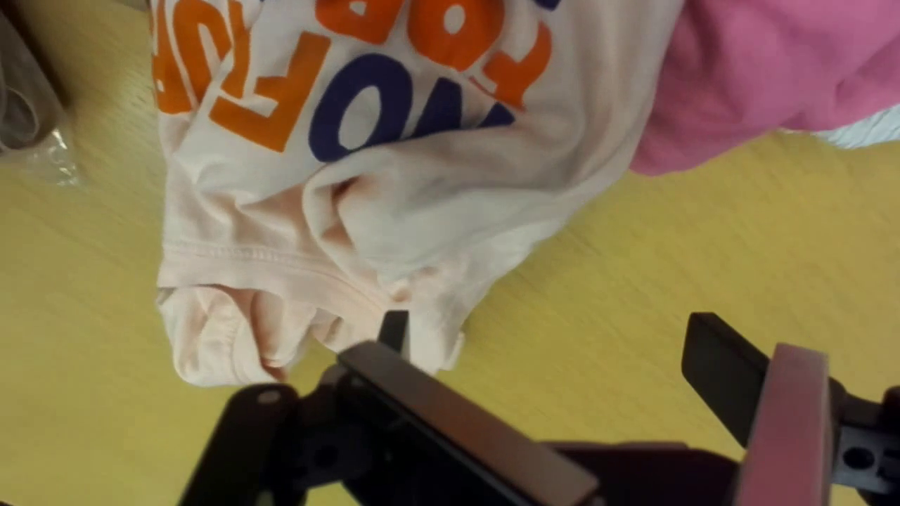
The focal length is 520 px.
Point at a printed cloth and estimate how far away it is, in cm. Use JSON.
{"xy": [422, 183], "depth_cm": 16.7}
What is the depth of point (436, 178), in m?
0.17
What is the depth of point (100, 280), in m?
0.29
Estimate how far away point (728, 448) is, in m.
0.34
